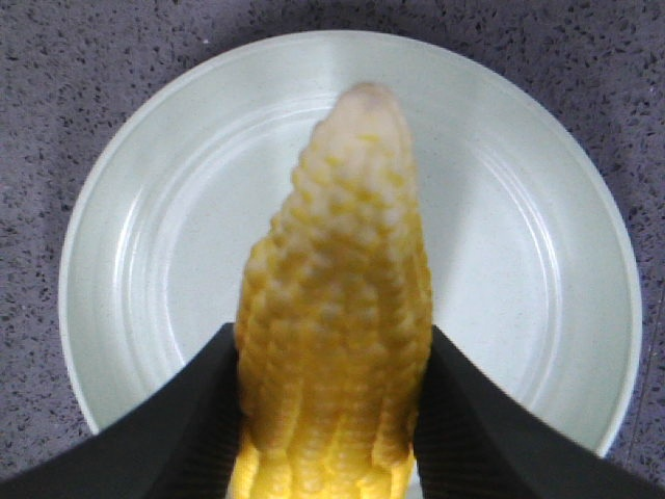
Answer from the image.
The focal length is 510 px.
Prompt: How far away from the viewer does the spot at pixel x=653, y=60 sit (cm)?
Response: The spot at pixel x=653, y=60 sits about 17.3 centimetres away.

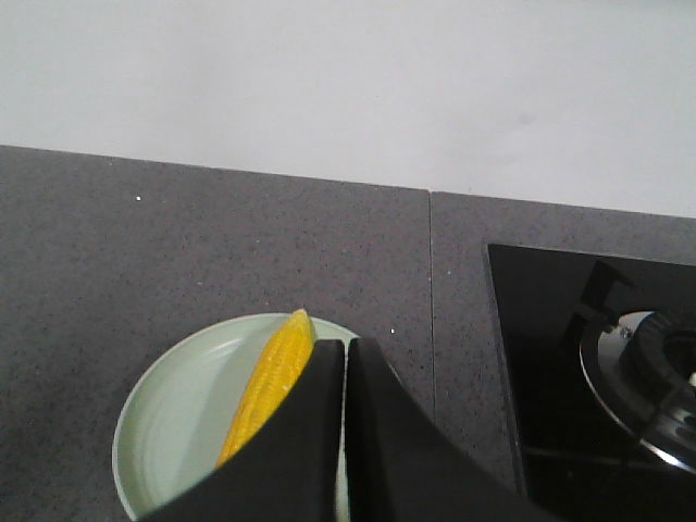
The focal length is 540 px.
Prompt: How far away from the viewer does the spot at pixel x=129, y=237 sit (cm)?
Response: The spot at pixel x=129, y=237 sits about 55.3 centimetres away.

